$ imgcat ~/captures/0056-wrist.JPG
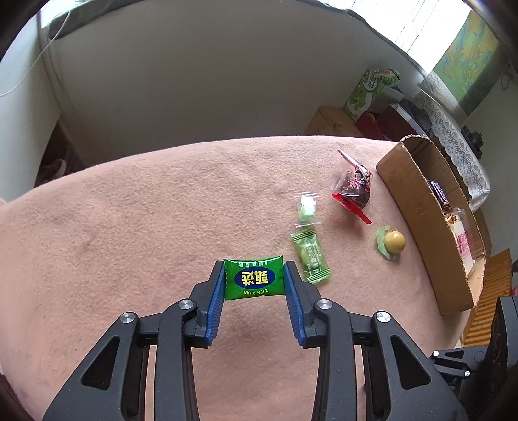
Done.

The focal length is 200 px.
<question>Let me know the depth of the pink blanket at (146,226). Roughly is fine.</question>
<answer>15 centimetres.</answer>
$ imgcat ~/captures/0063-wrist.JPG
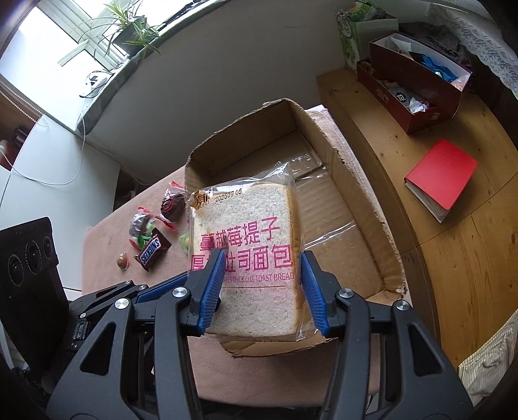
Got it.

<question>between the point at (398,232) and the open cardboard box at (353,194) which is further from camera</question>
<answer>I think the point at (398,232).</answer>
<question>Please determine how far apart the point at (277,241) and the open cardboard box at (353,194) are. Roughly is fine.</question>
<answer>I'd say 11 centimetres.</answer>
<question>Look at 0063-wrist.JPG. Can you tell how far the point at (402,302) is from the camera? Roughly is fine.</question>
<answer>6 centimetres from the camera.</answer>
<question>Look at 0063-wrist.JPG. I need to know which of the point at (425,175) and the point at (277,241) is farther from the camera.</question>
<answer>The point at (425,175) is the farther one.</answer>
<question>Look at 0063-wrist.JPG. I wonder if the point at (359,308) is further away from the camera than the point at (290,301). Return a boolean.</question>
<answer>False</answer>
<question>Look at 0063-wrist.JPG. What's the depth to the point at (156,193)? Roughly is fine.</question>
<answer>I'd say 37 centimetres.</answer>
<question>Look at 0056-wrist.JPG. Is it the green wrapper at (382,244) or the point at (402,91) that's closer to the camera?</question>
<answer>The green wrapper at (382,244) is the nearer one.</answer>
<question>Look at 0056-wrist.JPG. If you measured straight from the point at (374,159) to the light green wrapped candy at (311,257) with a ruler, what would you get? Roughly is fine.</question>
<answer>That's roughly 20 centimetres.</answer>
